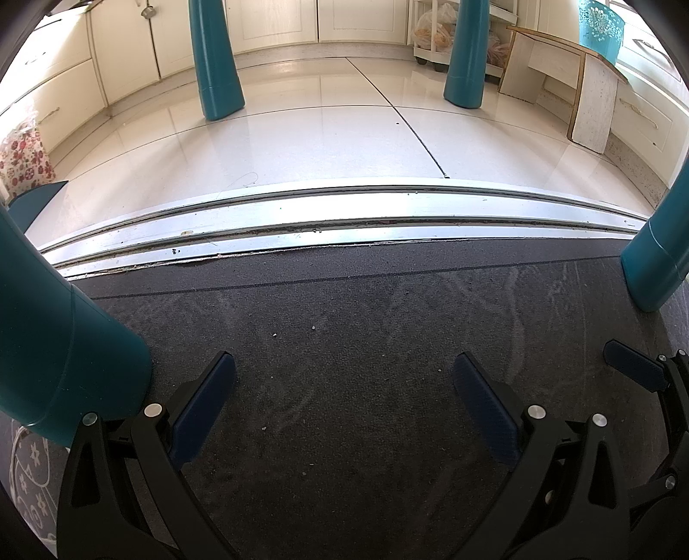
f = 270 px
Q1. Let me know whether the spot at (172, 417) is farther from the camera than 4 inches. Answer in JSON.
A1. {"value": false}

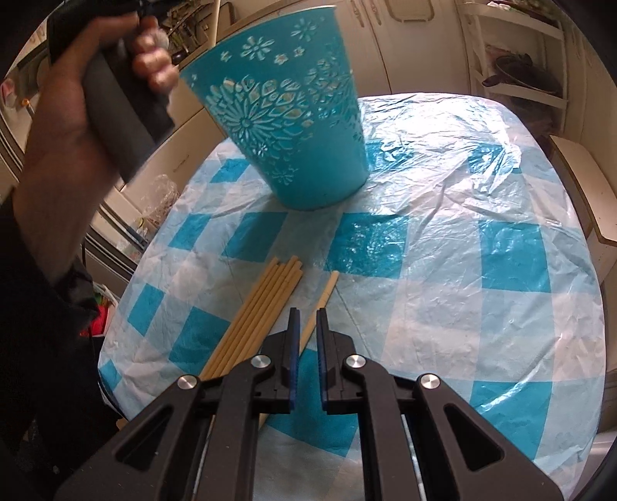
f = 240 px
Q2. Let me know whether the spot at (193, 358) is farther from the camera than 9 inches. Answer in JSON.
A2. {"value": false}

